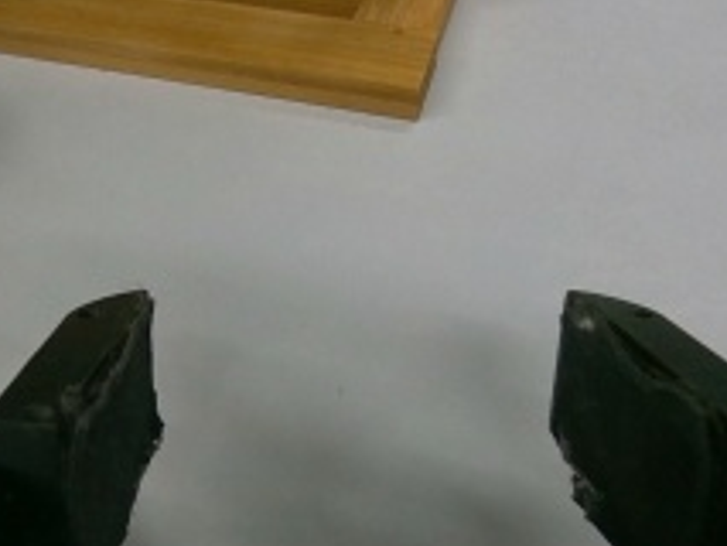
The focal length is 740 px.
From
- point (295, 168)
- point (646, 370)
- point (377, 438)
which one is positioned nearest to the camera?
point (646, 370)

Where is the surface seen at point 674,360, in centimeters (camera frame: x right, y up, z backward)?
(3.3, -0.9, -8.1)

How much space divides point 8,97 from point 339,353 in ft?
0.360

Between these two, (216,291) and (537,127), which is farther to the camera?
(537,127)

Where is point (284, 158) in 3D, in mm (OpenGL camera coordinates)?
(-18, 25, -165)

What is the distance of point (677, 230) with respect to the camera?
0.154 m

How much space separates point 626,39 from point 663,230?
57mm

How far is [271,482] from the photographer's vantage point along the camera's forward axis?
125mm

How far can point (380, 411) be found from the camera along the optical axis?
0.132 m

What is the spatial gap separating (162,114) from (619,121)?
10.4 cm

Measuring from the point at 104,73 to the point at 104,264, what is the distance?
0.059m

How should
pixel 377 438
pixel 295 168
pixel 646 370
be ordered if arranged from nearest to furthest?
pixel 646 370, pixel 377 438, pixel 295 168

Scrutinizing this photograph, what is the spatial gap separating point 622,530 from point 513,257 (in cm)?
7.2

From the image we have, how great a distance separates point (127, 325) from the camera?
0.084 metres

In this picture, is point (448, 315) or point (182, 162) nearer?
point (448, 315)

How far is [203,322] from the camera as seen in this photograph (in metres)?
0.142

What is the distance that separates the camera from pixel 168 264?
15.0cm

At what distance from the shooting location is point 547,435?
13.0 cm

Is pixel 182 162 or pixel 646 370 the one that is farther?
pixel 182 162

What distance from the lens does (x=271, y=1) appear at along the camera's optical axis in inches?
7.46

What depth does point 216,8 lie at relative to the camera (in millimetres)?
181

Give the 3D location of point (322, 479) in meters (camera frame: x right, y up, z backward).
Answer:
(-0.007, -0.035, -0.125)
